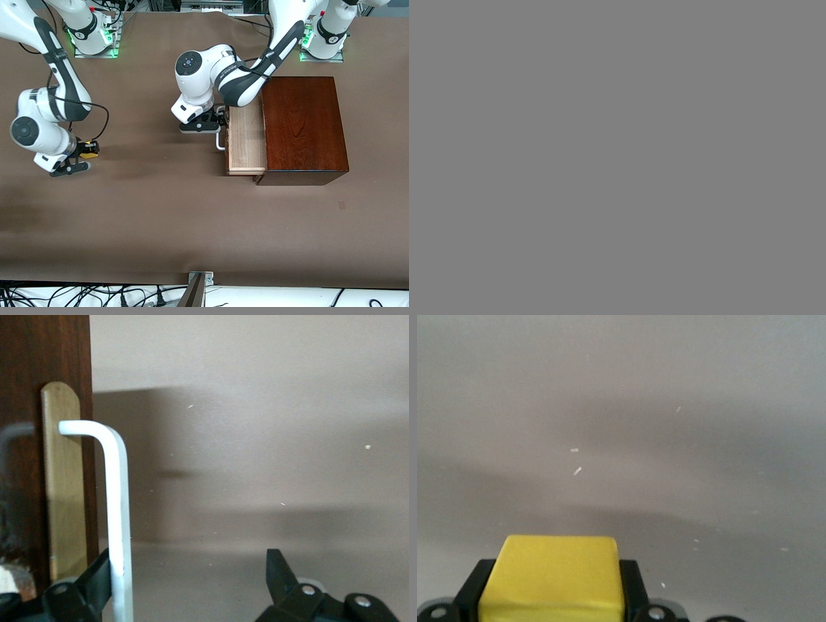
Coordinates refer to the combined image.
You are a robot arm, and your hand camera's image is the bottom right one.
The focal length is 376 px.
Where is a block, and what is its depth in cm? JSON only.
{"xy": [550, 603], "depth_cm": 12.5}
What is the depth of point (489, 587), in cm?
13.1
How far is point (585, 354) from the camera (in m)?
0.22
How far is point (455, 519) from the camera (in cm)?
25.1
